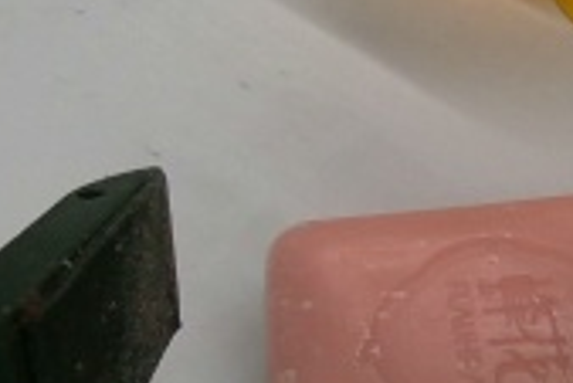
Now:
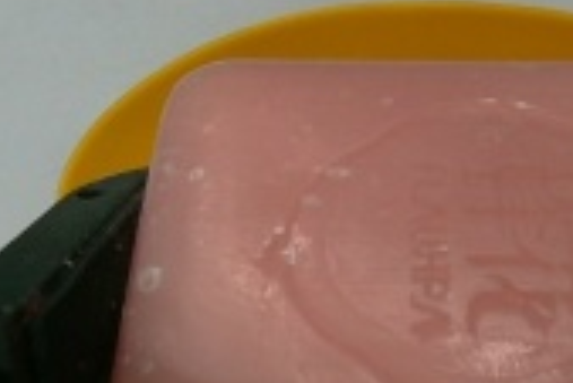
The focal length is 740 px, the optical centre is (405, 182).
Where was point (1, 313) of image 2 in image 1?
on the gripper
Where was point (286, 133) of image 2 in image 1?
moved
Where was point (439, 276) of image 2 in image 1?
moved
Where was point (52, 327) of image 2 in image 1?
on the gripper
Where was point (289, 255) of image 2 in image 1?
moved
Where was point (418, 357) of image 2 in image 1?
moved
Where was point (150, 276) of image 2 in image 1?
moved
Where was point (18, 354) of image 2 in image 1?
on the gripper
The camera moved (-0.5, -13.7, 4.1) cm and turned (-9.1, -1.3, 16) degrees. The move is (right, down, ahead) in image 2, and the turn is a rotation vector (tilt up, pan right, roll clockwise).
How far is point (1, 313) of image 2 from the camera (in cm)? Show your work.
Match in image 1: it moves with the camera, so can't triangulate
Depth by eye: about 6.4 cm
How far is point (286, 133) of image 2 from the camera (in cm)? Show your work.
Match in image 1: it moved, so can't triangulate
Depth by eye: about 8.2 cm
